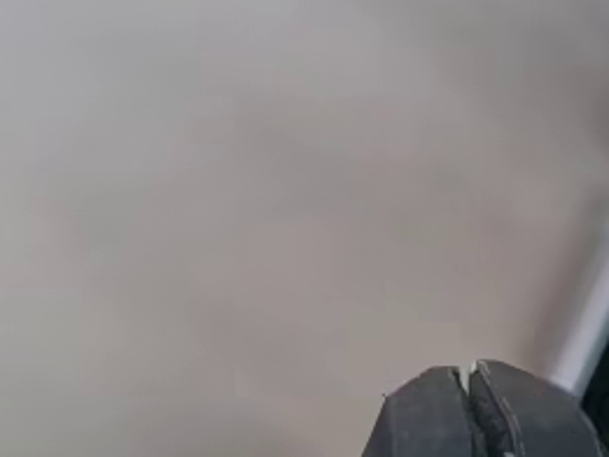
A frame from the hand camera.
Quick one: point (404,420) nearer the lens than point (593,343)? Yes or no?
Yes.

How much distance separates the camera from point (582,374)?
14.5 centimetres.

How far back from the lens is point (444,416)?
7.5 centimetres.

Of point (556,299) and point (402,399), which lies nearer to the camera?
Point (402,399).

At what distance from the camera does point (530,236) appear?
16.9 centimetres.

